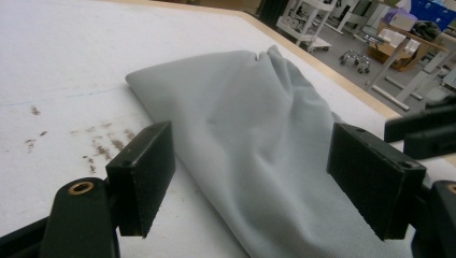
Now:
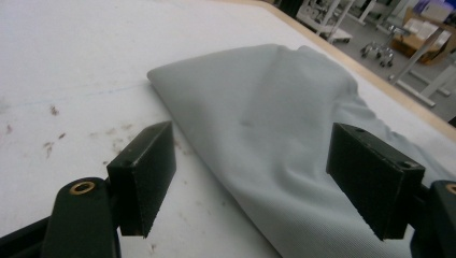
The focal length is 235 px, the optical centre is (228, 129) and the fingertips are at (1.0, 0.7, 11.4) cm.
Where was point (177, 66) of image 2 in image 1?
[155, 69]
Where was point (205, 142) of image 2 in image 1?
[179, 137]
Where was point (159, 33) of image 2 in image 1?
[138, 40]
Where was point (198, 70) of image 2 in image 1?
[173, 72]
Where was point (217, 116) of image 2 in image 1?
[190, 113]
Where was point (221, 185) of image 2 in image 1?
[194, 175]
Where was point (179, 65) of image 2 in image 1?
[156, 68]
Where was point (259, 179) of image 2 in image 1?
[224, 169]
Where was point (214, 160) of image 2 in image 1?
[185, 153]
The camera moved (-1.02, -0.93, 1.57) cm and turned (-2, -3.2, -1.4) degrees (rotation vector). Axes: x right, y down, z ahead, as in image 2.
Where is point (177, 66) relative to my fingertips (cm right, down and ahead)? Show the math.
Match in image 1: (155, 69)
Lens distortion: small
With the camera's turn undone = (155, 69) rotated by (2, 3.2, 1.4) degrees = (170, 60)
Disparity in x = 170 - 177 = -7 px, too small to triangulate
Estimated depth: about 18.6 cm
Right of the camera = (x - centre x) * depth / focal length = (177 - 228) * 18.6 / 235 = -4.0 cm
Down from the camera = (y - centre y) * depth / focal length = (66 - 129) * 18.6 / 235 = -5.0 cm
Offset = (right, down, depth) - fingertips = (-4.0, -5.0, 18.6) - (1.0, 0.7, 11.4) = (-5.0, -5.7, 7.2) cm
Is that point where the fingertips would close? no
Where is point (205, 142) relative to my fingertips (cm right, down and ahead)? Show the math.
Match in image 1: (179, 137)
Lens distortion: small
With the camera's turn undone = (179, 137) rotated by (2, 3.2, 1.4) degrees = (192, 128)
Disparity in y = 128 - 142 = -14 px
Pixels from centre = 128 - 129 = -1 px
Depth = (focal length * move down - pixels from centre * move ahead) / disparity = (235 * (-0.93) - (-1) * 1.57) / (-14) = (-218.55 - (-1.57)) / (-14) = -216.98 / (-14) = 15.5 cm
Right of the camera = (x - centre x) * depth / focal length = (205 - 228) * 15.5 / 235 = -1.5 cm
Down from the camera = (y - centre y) * depth / focal length = (142 - 129) * 15.5 / 235 = 0.9 cm
Offset = (right, down, depth) - fingertips = (-1.5, 0.9, 15.5) - (1.0, 0.7, 11.4) = (-2.5, 0.2, 4.1) cm
Is that point where the fingertips would close? no
